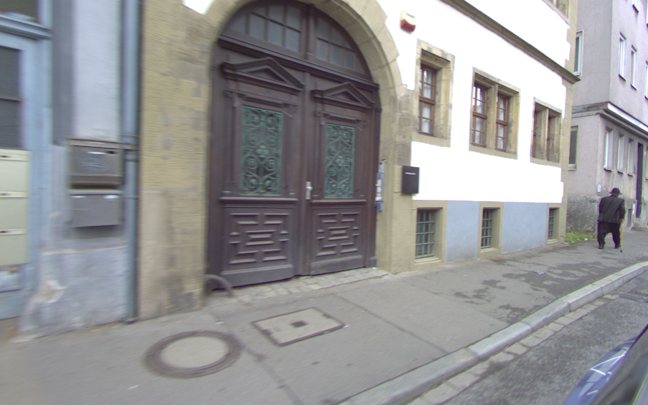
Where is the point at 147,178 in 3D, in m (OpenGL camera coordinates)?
(-1.67, 0.22, -3.29)

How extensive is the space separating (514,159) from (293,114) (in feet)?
19.0

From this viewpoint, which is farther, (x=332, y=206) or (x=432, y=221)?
(x=432, y=221)

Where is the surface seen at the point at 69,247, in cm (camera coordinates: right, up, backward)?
(-219, -37, -300)

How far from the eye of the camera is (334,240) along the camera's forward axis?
202 inches

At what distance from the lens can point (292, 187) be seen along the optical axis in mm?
4635

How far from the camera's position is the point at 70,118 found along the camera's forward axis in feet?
9.77

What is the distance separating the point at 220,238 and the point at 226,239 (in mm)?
75

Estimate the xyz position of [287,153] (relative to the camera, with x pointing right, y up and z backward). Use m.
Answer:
(-0.48, 0.63, -4.57)

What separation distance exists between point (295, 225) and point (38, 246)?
8.91ft

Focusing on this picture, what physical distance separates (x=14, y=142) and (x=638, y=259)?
36.5 feet

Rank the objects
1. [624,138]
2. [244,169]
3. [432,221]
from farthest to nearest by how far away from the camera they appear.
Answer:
[624,138] > [432,221] > [244,169]

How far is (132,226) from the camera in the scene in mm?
3246

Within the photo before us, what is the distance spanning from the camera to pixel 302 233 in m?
4.79

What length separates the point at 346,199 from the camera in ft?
17.2

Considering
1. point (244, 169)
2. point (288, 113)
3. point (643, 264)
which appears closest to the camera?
point (244, 169)

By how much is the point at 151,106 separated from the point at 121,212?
999 mm

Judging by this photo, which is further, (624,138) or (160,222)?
(624,138)

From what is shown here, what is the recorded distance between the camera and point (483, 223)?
7.19 meters

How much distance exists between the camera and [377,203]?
18.5 ft

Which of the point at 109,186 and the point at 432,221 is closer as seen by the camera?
the point at 109,186

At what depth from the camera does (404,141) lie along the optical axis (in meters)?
5.57

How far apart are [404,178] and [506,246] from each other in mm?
3891
